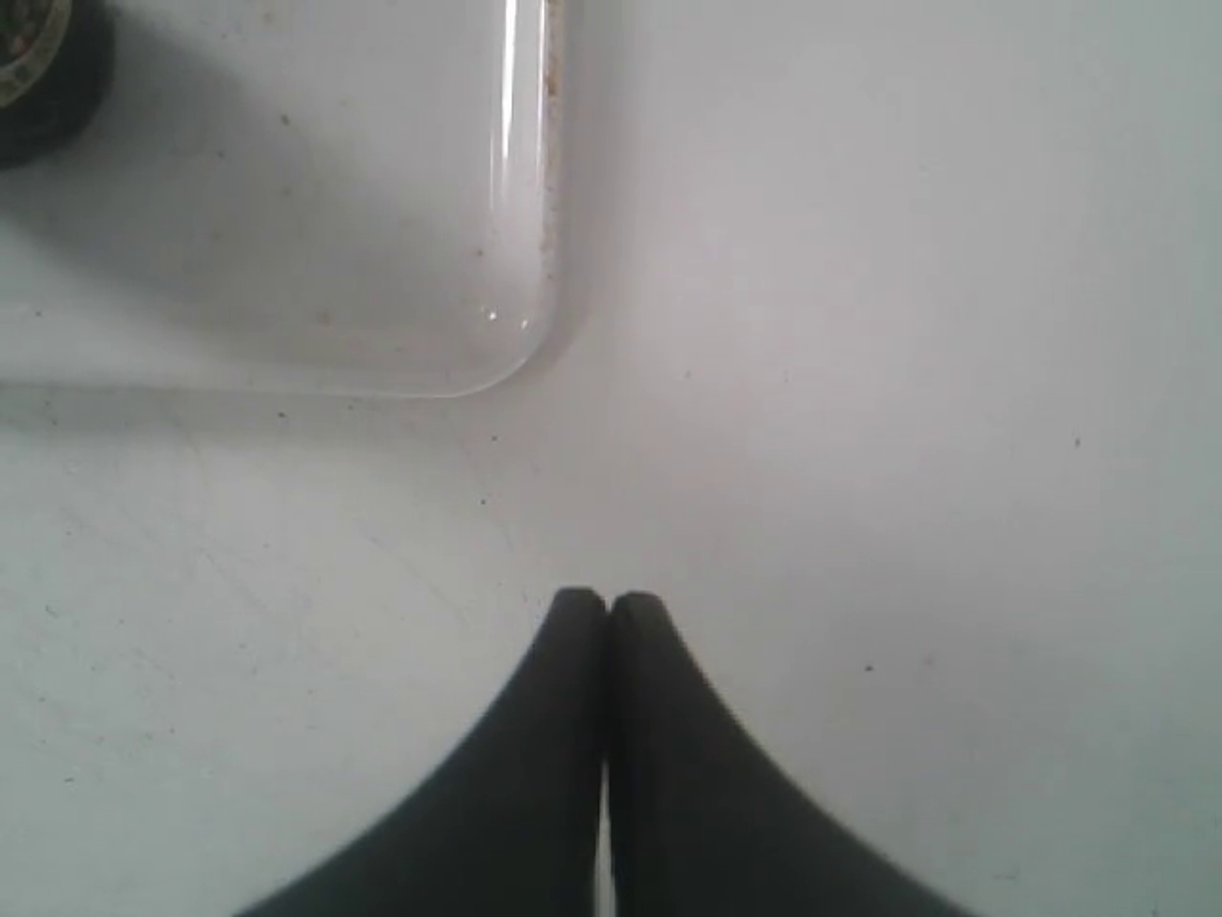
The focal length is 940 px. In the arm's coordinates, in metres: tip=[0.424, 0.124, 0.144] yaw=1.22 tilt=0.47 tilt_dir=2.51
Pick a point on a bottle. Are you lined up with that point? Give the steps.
Bottle: at (58, 42)
Where the gripper would land: (523, 581)
Offset right in the image ≈ -0.108 m
Offset up in the image ≈ 0.121 m
Image right, in the arm's axes = (cos(yaw), sin(yaw)) = (cos(1.22), sin(1.22)) = (0.344, 0.939)
Image up, in the arm's axes = (-sin(yaw), cos(yaw)) = (-0.939, 0.344)
Move = offset right × image right + offset up × image up = -0.108 × (0.344, 0.939) + 0.121 × (-0.939, 0.344) = (-0.151, -0.060) m
Goal = tip + move = (0.424, 0.124) + (-0.151, -0.060) = (0.273, 0.064) m
Length of the move = √((-0.151)² + (-0.060)²) = 0.162 m
Lined up (within 0.02 m)? 0.162 ≥ 0.02, so no
